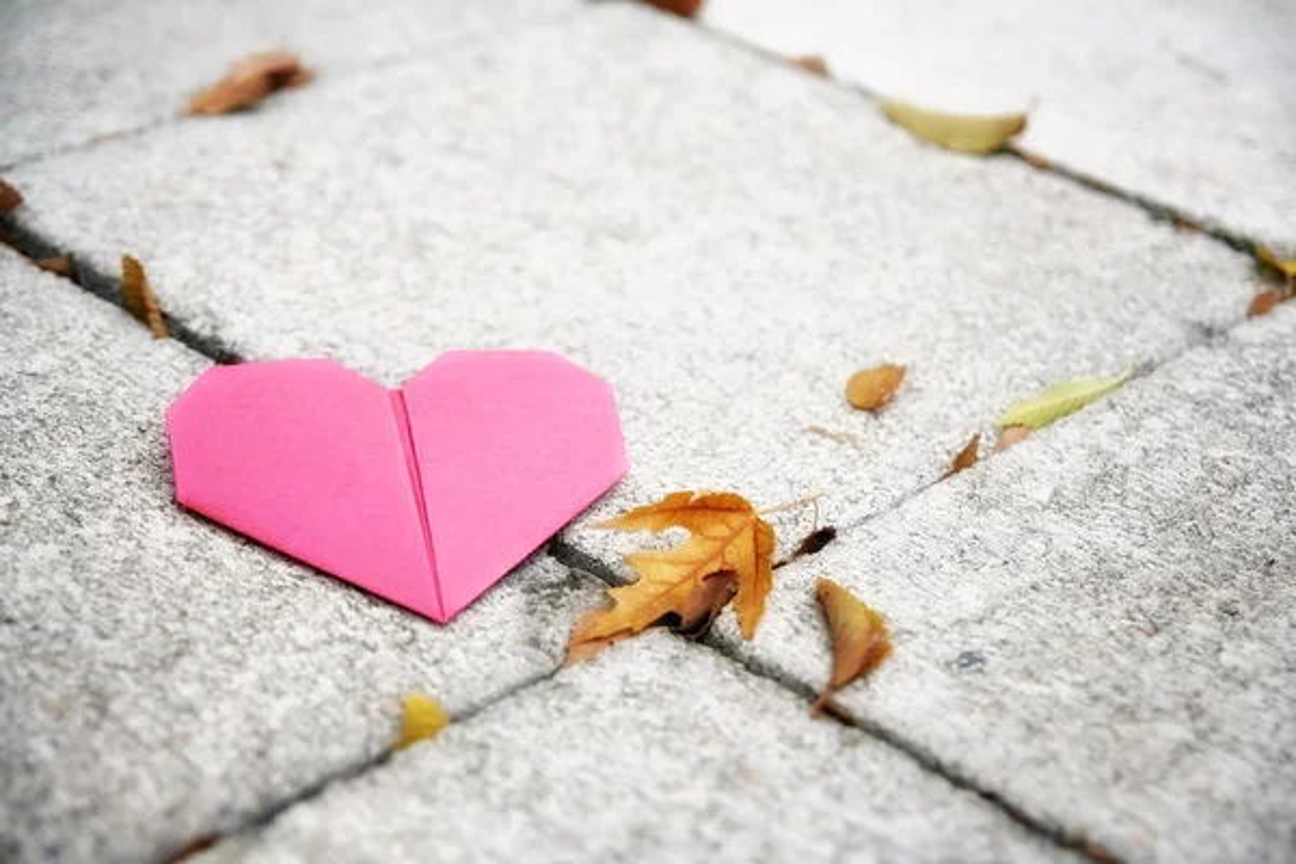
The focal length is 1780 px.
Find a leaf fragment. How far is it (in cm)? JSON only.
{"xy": [692, 560], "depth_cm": 54.7}
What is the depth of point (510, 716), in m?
0.504
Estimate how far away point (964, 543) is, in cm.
57.0
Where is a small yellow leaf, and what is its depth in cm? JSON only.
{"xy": [955, 128], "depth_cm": 81.9}
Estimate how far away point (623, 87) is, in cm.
85.7
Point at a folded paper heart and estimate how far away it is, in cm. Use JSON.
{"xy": [400, 465], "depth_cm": 55.8}
